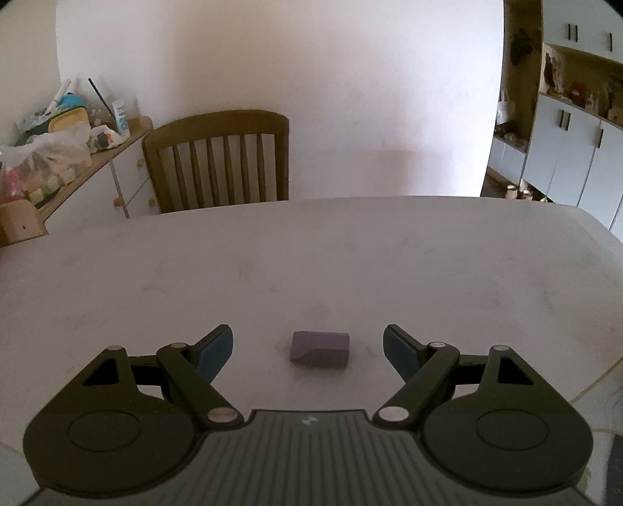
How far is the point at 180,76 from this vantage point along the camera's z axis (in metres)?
0.714

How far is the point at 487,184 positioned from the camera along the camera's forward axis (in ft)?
7.299

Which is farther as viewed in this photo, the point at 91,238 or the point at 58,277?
the point at 91,238

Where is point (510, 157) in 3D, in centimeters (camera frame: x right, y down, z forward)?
(183.1, -92.7, 204.2)

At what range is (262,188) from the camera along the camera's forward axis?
0.904 meters

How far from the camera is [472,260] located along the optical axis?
0.256m

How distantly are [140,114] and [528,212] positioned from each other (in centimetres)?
105.3

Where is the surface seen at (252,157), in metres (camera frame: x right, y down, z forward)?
(-0.172, -0.318, 0.858)

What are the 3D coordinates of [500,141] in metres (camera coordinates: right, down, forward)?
(1.793, -1.106, 2.117)

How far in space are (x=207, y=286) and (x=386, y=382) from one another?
0.525 ft

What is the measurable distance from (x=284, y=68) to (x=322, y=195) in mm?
472

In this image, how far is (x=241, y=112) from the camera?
76.8 cm

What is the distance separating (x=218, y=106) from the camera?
2.619 feet

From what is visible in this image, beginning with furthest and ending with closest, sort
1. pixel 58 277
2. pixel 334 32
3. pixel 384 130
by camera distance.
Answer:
pixel 384 130 → pixel 334 32 → pixel 58 277

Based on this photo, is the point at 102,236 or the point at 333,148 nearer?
the point at 102,236

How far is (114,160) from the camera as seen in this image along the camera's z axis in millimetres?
570

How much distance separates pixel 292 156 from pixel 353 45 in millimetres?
434

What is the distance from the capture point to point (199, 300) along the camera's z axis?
0.224 m

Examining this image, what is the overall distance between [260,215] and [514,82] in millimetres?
3068

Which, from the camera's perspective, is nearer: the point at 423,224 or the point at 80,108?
the point at 423,224

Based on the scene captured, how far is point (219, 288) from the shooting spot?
9.25 inches

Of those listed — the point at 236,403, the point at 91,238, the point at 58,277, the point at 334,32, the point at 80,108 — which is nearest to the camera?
the point at 236,403

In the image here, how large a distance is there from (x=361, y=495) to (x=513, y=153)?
2843 millimetres
